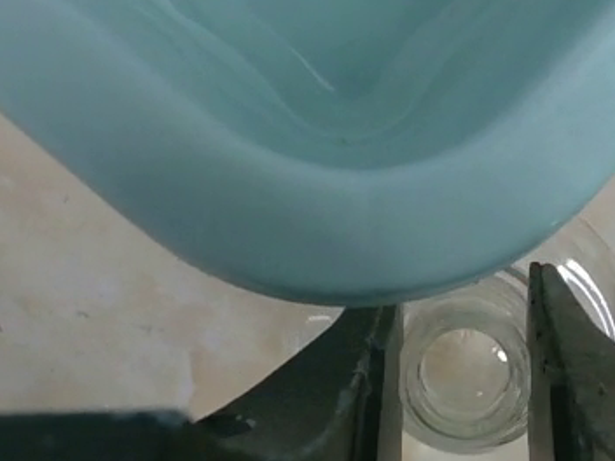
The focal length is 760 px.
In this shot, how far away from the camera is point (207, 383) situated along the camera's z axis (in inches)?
8.64

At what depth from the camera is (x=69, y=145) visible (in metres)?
0.070

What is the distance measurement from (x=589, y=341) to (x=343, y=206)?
47 mm

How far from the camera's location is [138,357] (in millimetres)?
220

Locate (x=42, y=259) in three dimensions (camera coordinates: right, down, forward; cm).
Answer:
(-6.8, 0.7, 22.0)

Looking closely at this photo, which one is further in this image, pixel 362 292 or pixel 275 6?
pixel 275 6

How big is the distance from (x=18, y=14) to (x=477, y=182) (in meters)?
0.042

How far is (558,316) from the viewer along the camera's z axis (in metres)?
0.107

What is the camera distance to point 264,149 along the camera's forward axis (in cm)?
6.9

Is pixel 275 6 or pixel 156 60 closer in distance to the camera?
pixel 156 60

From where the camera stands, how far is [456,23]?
7.96 inches

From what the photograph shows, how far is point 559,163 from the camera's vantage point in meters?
0.069

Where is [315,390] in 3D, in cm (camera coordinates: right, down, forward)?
(0.1, 1.8, 8.8)

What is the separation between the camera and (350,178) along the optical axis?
0.069 m

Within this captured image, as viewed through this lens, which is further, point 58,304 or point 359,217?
point 58,304

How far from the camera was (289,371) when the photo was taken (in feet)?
0.316

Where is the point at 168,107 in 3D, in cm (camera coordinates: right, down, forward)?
(-1.2, -1.1, 6.9)

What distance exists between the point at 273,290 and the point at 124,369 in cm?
15.8

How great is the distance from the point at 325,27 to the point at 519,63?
0.469ft
